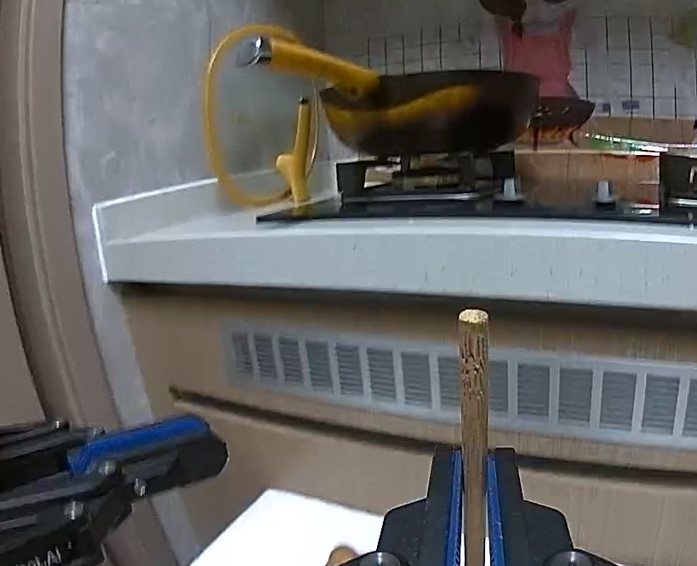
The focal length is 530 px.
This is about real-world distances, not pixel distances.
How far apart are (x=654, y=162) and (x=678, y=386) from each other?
57.8 centimetres

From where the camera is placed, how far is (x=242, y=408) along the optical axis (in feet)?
2.179

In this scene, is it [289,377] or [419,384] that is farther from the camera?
[289,377]

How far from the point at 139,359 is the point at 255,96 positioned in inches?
17.99

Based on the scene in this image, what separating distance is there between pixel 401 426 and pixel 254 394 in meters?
0.198

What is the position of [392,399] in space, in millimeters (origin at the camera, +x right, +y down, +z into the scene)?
(42, 116, 512)

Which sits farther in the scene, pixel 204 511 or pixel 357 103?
pixel 204 511

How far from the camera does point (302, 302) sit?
543mm

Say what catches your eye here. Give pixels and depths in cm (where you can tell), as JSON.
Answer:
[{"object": "yellow-handled pan", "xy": [425, 105], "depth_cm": 59.3}, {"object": "kitchen counter", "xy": [519, 257], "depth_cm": 38.4}, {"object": "wooden chopstick", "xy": [473, 428]}, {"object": "yellow-rimmed lid", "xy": [238, 122], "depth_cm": 81.9}]

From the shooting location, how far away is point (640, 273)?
1.104 ft

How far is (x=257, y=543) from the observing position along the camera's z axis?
545 mm

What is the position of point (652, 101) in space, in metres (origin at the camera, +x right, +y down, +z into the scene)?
(0.513, -0.335, 0.771)

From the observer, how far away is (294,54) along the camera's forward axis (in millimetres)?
479

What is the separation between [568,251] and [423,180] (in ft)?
1.249

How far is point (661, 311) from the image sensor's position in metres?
0.356

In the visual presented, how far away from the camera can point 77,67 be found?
610 mm

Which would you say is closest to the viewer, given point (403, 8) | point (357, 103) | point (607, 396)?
point (607, 396)

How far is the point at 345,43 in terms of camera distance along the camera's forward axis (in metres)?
1.060
